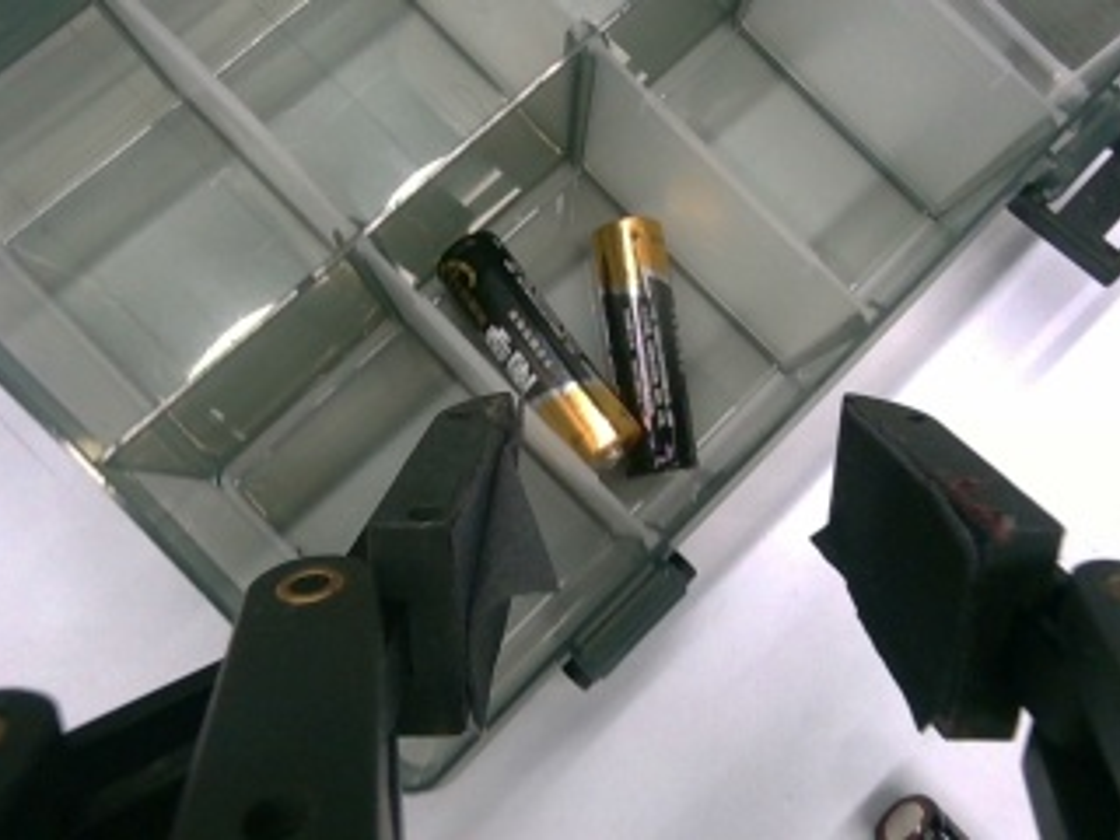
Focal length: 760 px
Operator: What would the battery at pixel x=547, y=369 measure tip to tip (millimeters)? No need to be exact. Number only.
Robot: 49
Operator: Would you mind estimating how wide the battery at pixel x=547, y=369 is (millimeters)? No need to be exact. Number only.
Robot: 14
